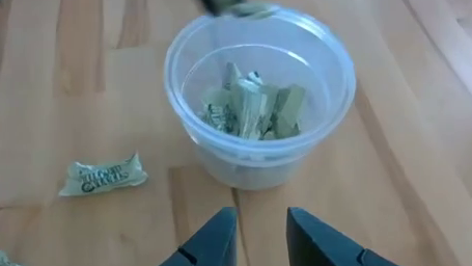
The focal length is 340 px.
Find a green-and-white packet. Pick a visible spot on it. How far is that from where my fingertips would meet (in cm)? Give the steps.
Where the fingertips would meet: pixel (269, 226), depth: about 10.9 cm
Green-and-white packet: pixel (89, 179), depth: about 23.4 cm
Ahead = object depth - fingertip depth = 23.4 - 10.9 = 12.5 cm
Right of the fingertips: about -11.3 cm
Down from the fingertips: about -1.1 cm
Distance = sqrt(ahead^2 + right^2 + down^2) = sqrt(12.5^2 + (-11.3)^2 + (-1.1)^2) = 16.9 cm
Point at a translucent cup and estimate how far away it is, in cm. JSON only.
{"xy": [285, 46], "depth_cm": 22.5}
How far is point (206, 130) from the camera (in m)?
0.168
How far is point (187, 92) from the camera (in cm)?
20.3
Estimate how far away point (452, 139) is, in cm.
27.4
